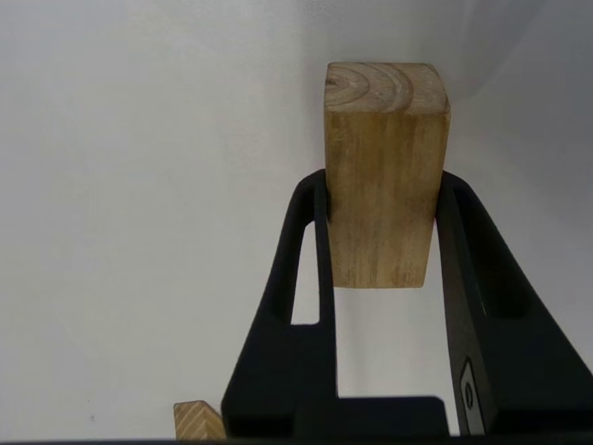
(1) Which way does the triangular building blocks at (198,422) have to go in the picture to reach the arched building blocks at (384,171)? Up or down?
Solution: Up
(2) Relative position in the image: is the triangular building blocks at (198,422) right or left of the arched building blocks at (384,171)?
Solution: Left
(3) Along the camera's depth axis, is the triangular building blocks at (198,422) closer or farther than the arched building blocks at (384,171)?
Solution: Farther
